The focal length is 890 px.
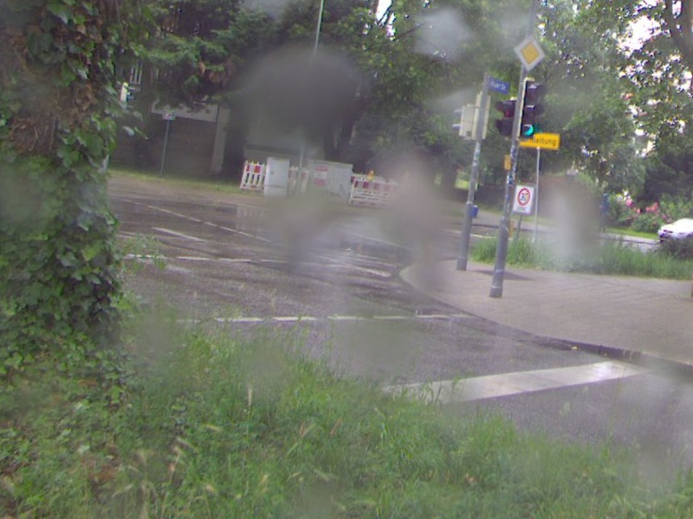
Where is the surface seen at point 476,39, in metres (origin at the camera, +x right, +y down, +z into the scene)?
(5.25, -8.55, 35.10)

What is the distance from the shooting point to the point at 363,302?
11.2 meters

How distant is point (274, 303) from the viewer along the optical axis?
9870mm

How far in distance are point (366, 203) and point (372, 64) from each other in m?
5.19

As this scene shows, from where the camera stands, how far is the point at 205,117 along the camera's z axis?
48424 mm

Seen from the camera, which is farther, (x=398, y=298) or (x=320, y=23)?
(x=320, y=23)

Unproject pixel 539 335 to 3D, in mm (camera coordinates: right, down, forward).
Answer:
(2311, 889, 10500)

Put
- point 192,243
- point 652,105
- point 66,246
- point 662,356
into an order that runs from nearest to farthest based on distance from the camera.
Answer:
point 66,246
point 662,356
point 192,243
point 652,105

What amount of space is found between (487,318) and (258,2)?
82.4ft

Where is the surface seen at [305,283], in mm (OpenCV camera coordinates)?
(-495, 294, 12211)

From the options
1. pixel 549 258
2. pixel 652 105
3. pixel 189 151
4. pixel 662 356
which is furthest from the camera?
pixel 189 151

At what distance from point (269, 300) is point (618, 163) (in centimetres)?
5535

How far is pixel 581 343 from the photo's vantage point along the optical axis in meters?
9.89

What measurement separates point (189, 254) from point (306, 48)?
22.0m

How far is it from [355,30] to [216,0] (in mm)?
5307

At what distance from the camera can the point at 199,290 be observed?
10001mm

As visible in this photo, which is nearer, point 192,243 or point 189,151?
point 192,243

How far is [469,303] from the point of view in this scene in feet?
40.5

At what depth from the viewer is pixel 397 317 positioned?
10.2m

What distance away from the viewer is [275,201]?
3250 cm

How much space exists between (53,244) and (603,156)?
67301 mm

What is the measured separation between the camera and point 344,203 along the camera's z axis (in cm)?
3429

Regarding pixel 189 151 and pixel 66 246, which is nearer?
pixel 66 246
